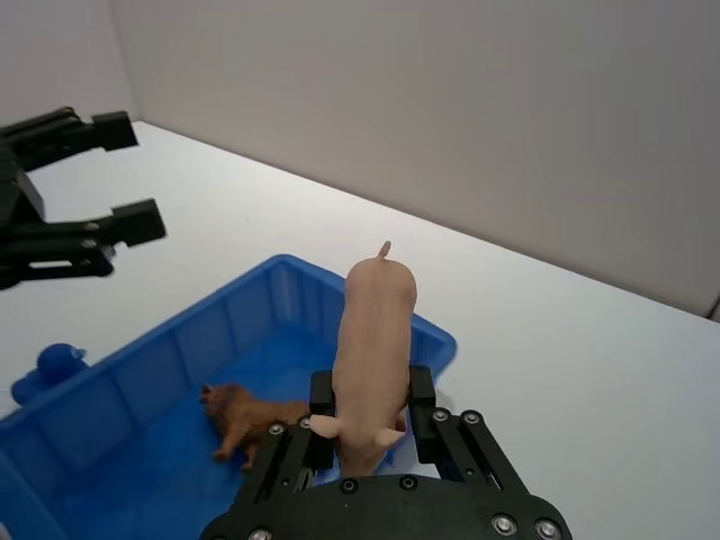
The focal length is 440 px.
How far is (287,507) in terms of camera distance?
4.13 inches

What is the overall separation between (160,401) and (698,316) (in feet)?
1.66

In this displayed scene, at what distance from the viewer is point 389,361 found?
161 millimetres

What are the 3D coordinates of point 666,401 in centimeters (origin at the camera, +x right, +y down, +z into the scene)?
(25.2, 10.7, 35.8)

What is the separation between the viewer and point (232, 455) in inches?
12.20

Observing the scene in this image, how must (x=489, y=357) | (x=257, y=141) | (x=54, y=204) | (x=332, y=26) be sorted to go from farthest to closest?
(x=257, y=141) > (x=54, y=204) > (x=332, y=26) > (x=489, y=357)

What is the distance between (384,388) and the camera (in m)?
0.16

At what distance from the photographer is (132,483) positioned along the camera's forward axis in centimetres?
29.1

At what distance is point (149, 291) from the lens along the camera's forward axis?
0.46m

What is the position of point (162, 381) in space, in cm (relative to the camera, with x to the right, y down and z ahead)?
(-14.3, 8.2, 32.3)

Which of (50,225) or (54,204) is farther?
(54,204)

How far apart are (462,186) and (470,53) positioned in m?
0.15

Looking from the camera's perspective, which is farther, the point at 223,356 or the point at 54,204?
the point at 54,204

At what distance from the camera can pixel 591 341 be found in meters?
0.41

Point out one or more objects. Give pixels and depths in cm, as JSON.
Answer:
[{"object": "small blue ball", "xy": [50, 365], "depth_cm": 32.7}]

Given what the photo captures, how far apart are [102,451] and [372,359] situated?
0.814 ft

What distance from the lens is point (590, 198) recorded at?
0.46 meters

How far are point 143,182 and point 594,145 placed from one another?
0.59 m
